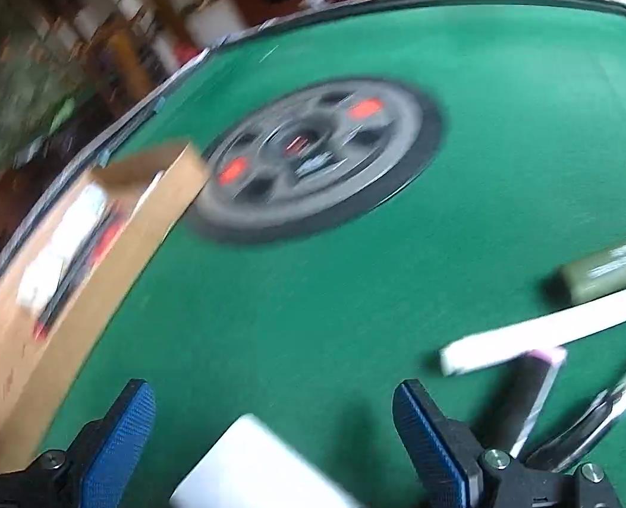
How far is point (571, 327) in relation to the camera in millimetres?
113

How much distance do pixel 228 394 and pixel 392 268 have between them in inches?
3.88

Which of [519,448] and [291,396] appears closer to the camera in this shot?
[519,448]

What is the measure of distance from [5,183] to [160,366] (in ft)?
10.215

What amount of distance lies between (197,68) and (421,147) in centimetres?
61.3

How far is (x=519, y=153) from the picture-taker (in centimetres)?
19.5

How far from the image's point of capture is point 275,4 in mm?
2204

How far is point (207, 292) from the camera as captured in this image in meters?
0.210

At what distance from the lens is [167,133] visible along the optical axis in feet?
1.442

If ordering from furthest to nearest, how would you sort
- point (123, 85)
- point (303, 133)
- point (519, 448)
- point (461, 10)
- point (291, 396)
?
point (123, 85)
point (461, 10)
point (303, 133)
point (291, 396)
point (519, 448)

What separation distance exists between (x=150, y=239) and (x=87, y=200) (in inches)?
5.51

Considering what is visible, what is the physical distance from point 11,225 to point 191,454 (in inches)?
122.72

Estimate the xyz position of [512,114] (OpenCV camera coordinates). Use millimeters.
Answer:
(144, -101, 221)

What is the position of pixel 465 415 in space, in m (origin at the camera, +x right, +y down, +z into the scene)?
(0.058, 0.058, 0.118)

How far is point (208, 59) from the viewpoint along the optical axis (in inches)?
26.78

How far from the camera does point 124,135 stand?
0.514m

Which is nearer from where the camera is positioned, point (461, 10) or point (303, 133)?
point (303, 133)

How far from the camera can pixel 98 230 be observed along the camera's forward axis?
293mm

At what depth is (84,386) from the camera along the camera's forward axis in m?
0.195

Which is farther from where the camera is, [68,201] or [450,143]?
[68,201]

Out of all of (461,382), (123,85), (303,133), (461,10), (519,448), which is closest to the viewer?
(519,448)

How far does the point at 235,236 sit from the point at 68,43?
3735 millimetres

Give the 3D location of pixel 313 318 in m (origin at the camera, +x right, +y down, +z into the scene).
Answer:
(0.000, 0.030, 0.172)
